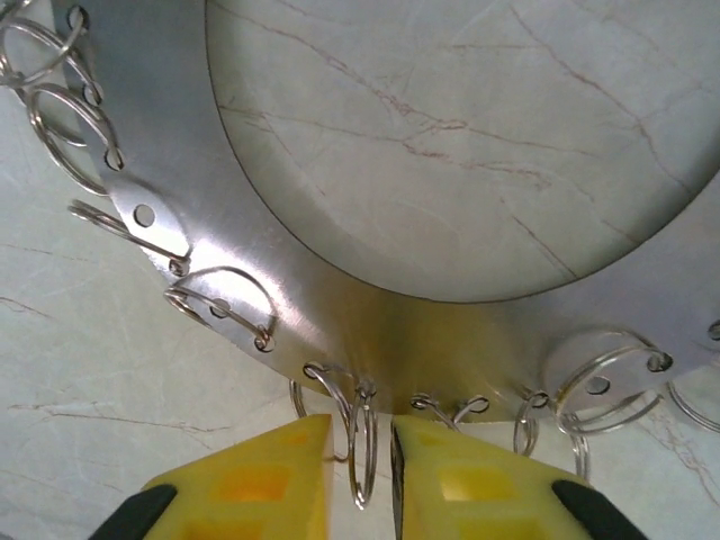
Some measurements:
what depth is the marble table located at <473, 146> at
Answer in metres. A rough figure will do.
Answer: 0.08 m
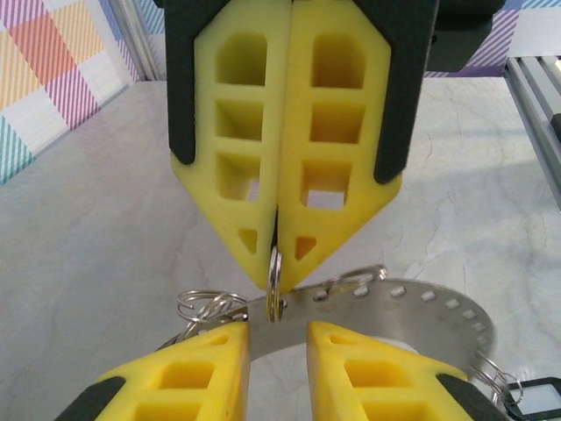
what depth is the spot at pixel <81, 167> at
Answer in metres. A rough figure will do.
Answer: 0.51 m
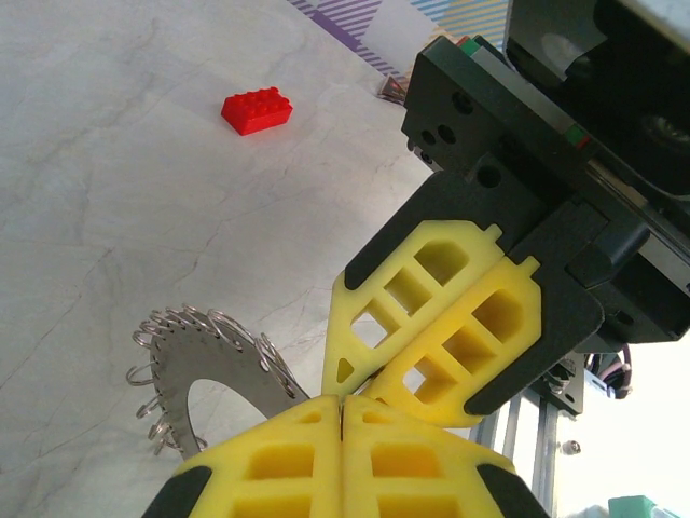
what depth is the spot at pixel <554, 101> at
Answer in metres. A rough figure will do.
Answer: 0.10 m
